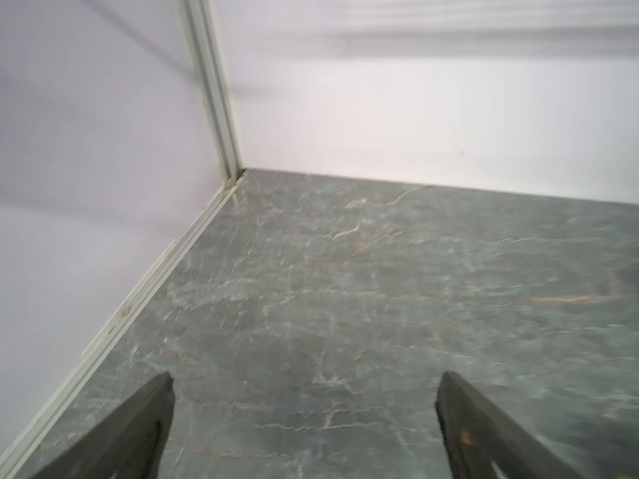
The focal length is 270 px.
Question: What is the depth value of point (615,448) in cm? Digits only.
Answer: 20.7

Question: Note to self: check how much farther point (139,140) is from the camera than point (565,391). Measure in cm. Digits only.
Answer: 8.9

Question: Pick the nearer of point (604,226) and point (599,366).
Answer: point (599,366)

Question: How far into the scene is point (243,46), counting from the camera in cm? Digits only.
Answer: 41.2

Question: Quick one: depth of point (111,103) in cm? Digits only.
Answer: 28.1

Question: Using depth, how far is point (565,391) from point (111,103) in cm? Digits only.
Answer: 50.1

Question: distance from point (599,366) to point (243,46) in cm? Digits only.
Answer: 54.9

